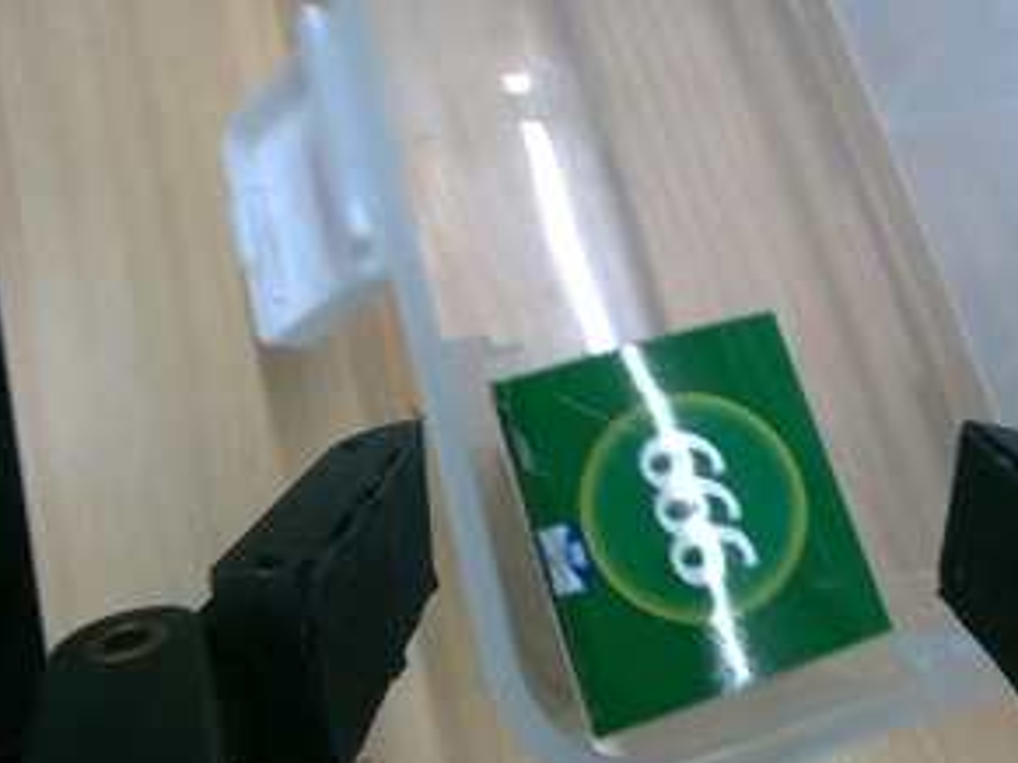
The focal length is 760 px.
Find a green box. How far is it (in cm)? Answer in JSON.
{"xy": [701, 554], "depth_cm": 17.8}
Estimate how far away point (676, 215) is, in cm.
28.9
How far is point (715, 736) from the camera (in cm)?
17.0
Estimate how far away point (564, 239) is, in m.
0.280
